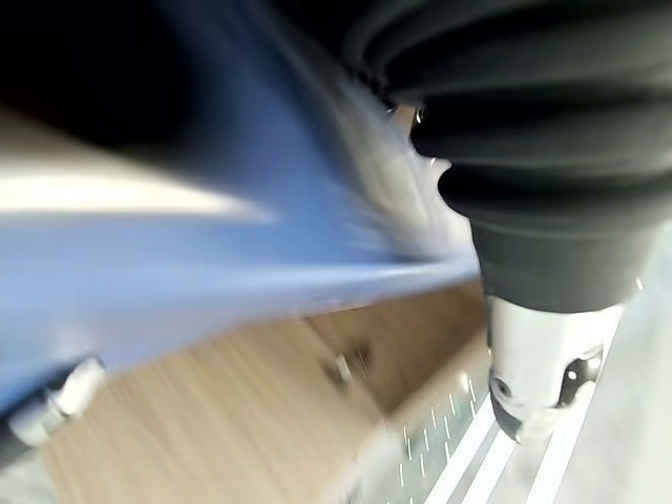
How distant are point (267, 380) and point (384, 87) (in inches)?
20.21

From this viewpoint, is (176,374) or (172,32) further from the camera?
(176,374)

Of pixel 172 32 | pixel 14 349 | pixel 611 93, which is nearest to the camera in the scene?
pixel 172 32

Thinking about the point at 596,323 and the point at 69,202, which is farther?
the point at 596,323

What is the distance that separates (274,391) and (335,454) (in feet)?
0.45

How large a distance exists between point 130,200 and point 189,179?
0.02m

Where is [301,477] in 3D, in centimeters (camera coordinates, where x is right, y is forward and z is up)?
(-6.2, 49.3, -30.7)

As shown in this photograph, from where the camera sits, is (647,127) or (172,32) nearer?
(172,32)

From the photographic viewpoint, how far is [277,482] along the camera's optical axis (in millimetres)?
488

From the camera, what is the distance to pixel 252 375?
0.56 meters

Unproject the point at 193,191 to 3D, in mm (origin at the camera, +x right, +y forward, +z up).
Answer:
(-44, 98, 23)

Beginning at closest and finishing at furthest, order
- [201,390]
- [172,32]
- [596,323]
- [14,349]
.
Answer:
[172,32] → [14,349] → [596,323] → [201,390]

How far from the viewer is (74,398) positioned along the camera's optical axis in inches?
7.03

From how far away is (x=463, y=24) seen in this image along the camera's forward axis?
0.348 feet

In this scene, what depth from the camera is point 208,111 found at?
9.0 centimetres

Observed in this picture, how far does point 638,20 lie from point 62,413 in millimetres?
284

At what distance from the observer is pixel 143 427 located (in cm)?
50.7

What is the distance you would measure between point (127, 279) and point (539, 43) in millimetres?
160

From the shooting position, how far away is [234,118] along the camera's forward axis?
0.313ft

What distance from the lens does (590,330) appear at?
0.20 meters

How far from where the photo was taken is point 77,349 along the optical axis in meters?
0.16

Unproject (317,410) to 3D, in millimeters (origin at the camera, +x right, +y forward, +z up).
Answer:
(-42, 540, -227)

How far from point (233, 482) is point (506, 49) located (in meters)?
0.57
